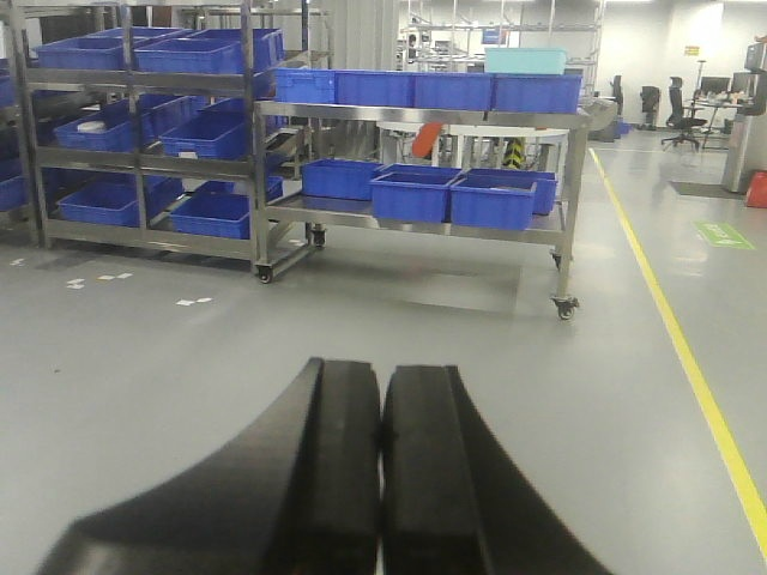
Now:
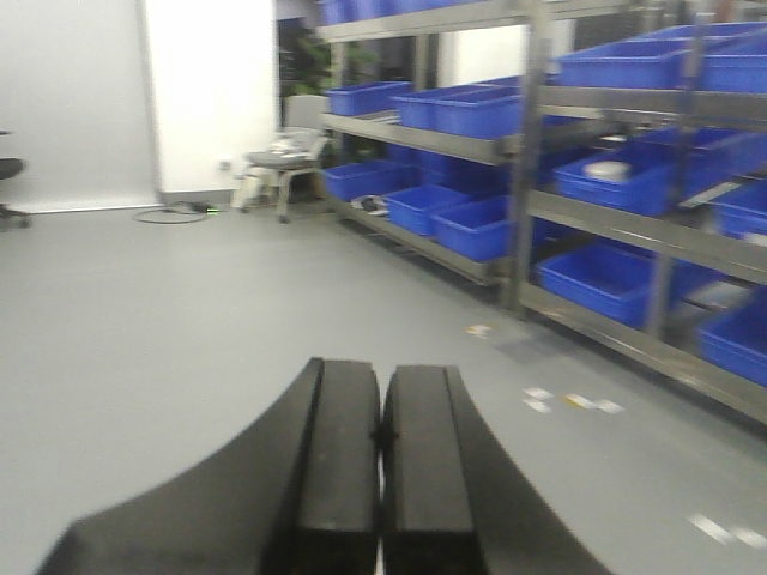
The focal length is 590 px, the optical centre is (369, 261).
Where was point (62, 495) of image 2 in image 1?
[70, 493]
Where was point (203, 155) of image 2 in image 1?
hidden
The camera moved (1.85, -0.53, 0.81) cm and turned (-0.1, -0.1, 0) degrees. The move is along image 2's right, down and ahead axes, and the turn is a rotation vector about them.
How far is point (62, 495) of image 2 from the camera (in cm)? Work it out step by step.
In image 1: (70, 493)
Lens distortion: small
Corrected for the turn = (70, 493) rotated by (0.1, 0.1, 0) degrees = (71, 492)
Disparity in x = 71 − 62 = 9 px, too small to triangulate
Depth ≈ 152.2 cm
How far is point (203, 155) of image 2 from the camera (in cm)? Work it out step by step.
In image 1: hidden, so can't triangulate
Depth ≈ 399.4 cm
